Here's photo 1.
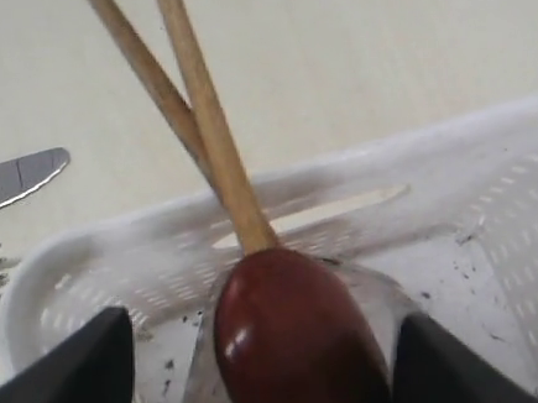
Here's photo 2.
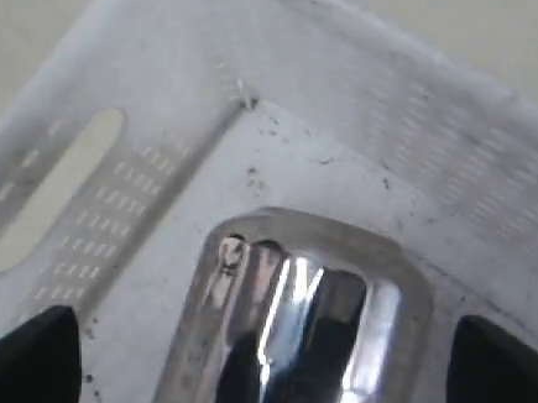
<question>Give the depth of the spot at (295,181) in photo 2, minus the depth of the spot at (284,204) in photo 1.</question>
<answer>72 millimeters.</answer>
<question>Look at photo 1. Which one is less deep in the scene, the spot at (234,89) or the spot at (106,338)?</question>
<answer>The spot at (106,338).</answer>
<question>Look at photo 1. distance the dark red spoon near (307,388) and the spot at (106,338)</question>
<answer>Approximately 34 millimeters.</answer>
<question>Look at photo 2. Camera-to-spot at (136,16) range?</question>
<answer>Approximately 166 millimeters.</answer>
